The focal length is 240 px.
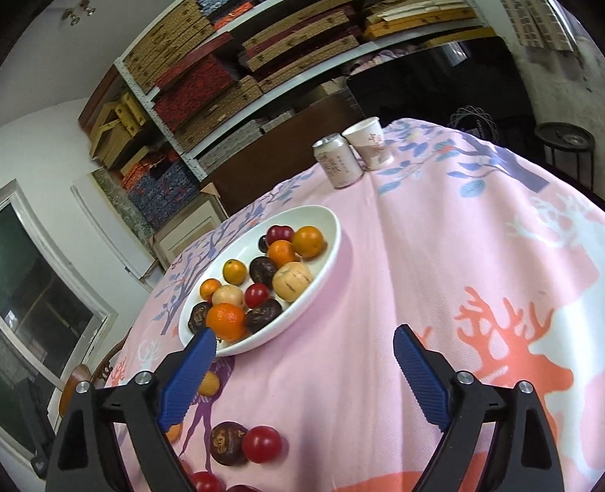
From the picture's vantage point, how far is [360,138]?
38.0cm

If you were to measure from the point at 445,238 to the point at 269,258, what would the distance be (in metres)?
0.194

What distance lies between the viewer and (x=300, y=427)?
5.58 inches

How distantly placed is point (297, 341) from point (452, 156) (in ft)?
1.014

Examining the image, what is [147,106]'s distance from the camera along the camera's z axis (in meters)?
1.016

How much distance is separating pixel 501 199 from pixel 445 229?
0.245 feet

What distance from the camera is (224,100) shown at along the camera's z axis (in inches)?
40.00

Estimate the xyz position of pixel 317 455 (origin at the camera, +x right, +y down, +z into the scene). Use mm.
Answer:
(9, 139, 116)

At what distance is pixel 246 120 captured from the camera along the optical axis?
1179 mm

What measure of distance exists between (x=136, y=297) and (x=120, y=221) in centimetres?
53.1

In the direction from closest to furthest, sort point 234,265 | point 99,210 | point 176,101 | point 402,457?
point 402,457, point 234,265, point 176,101, point 99,210

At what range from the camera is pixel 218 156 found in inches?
48.79

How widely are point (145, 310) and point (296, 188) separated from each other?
513 millimetres

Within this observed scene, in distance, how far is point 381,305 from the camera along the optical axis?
0.626ft

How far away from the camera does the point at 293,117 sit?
1069 mm

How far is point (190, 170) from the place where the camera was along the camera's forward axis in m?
1.319

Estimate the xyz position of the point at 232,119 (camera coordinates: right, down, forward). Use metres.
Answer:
(-0.357, -0.654, 1.094)

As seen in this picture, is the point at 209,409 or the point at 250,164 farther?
the point at 250,164

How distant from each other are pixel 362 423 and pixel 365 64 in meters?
1.330

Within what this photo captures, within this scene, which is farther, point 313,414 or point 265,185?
point 265,185

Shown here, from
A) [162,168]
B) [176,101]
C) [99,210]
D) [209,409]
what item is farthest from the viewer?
[162,168]

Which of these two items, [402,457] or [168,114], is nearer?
[402,457]

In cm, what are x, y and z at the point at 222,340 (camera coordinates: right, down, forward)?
(-8.5, 9.8, 23.3)
